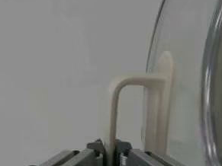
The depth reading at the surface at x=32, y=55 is 48.2 cm.
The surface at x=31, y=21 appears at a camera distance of 47.6 cm.
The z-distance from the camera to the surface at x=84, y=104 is 49.5 cm.
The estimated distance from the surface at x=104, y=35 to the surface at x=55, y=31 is 9.4 cm.
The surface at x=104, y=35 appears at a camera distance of 48.4 cm.
